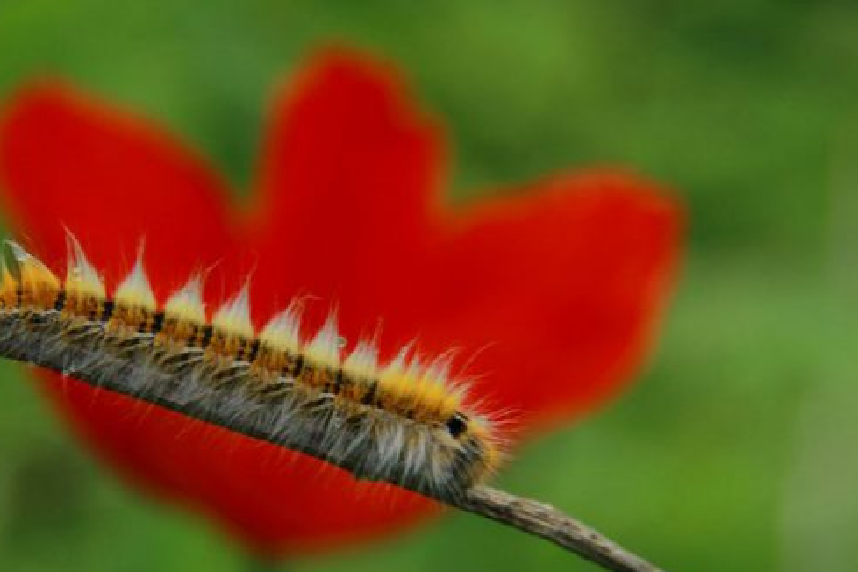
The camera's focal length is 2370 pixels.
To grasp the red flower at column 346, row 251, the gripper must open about 66 millimetres.
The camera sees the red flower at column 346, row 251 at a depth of 252 millimetres.
